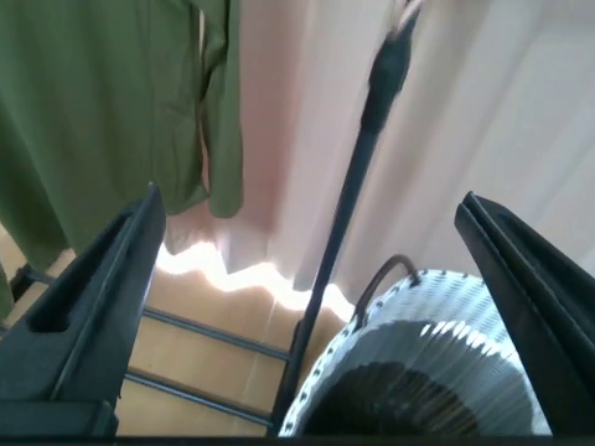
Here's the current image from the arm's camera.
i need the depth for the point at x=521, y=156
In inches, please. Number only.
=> 27.3
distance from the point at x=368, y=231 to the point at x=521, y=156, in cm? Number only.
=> 31.7
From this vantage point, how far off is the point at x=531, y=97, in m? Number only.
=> 0.613
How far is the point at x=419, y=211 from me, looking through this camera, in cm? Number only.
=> 81.5
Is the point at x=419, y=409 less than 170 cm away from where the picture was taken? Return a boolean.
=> true
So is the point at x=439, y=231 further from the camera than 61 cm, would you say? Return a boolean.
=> true
